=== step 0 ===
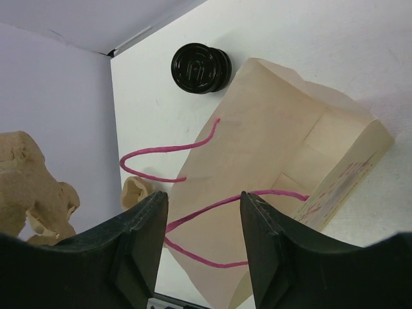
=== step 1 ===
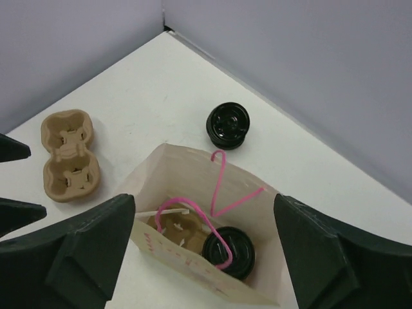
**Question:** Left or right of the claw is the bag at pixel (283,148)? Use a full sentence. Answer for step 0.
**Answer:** With the gripper as reference, the bag at pixel (283,148) sits to the right.

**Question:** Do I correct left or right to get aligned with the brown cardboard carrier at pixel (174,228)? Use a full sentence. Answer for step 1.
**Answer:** Measured against the claw, the brown cardboard carrier at pixel (174,228) lies left.

